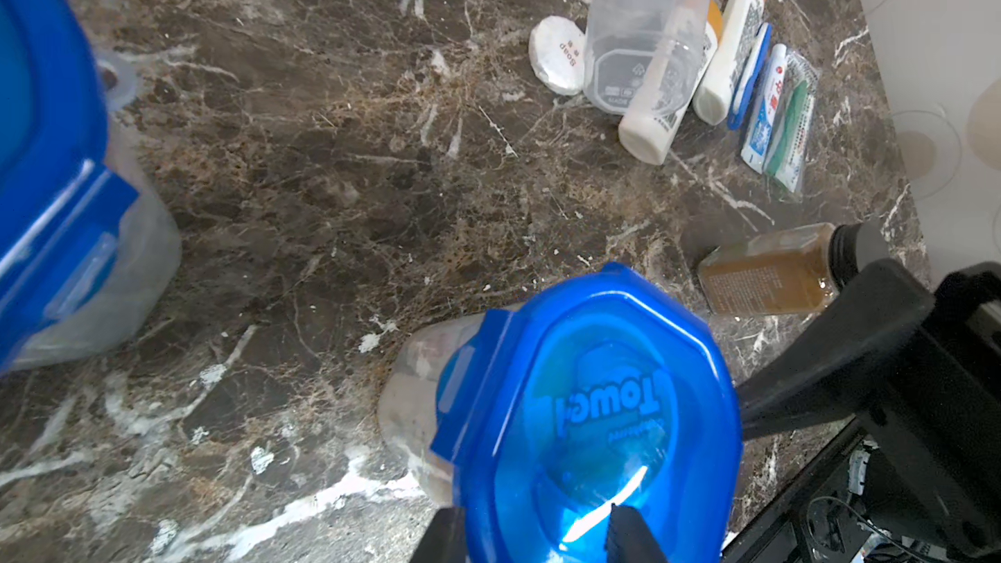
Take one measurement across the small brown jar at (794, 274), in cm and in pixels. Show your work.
True span ≈ 5.1 cm
Edges: (786, 229), (802, 314)
Span in the image = √((802 - 786)² + (314 - 229)²) = 86 px
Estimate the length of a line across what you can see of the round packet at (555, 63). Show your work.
True span ≈ 4.5 cm
Edges: (555, 92), (557, 16)
Span in the image = √((557 - 555)² + (92 - 16)²) = 76 px
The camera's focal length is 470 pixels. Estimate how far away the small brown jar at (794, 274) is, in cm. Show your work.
Distance from the camera = focal length · true span / span in the image = 470 · 5.1 / 86 = 27.9 cm
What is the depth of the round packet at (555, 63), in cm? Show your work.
Distance from the camera = focal length · true span / span in the image = 470 · 4.5 / 76 = 27.8 cm
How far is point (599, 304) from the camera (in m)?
0.117
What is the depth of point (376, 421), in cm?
22.6
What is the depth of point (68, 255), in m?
0.074
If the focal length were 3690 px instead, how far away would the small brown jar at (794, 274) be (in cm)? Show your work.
Distance from the camera = focal length · true span / span in the image = 3690 · 5.1 / 86 = 218.8 cm
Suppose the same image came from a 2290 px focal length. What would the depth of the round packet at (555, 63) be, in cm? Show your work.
Distance from the camera = focal length · true span / span in the image = 2290 · 4.5 / 76 = 135.6 cm
